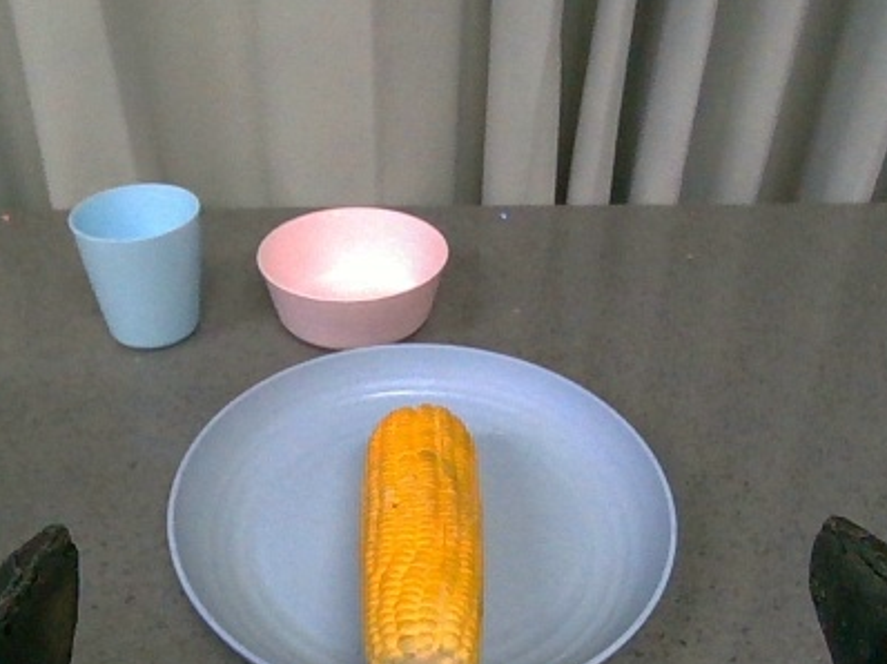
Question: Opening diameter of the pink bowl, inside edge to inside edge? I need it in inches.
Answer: 4.3

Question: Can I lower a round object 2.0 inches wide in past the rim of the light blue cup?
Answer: yep

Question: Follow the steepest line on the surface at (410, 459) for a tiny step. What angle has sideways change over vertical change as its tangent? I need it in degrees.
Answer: 78

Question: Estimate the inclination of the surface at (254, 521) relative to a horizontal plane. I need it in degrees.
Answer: 17

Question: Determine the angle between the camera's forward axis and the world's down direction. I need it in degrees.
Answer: 57

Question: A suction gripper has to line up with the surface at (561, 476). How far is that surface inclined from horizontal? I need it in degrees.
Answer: 19

